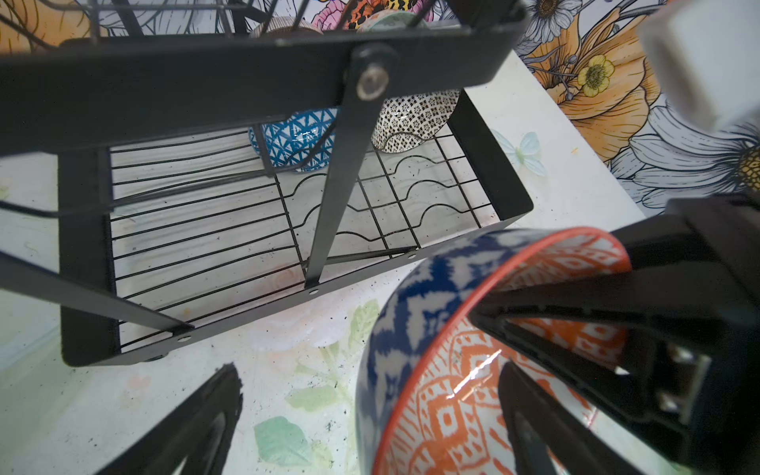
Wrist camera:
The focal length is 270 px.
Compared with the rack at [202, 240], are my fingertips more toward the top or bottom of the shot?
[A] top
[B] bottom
[B] bottom

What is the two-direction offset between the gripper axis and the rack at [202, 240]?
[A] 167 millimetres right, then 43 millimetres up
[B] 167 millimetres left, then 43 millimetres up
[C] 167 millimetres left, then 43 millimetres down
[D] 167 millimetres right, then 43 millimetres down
[C] 167 millimetres left, then 43 millimetres down

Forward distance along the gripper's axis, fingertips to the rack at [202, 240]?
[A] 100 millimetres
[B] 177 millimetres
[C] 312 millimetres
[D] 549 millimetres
[B] 177 millimetres

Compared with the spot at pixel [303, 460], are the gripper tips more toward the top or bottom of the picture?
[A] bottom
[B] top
[B] top

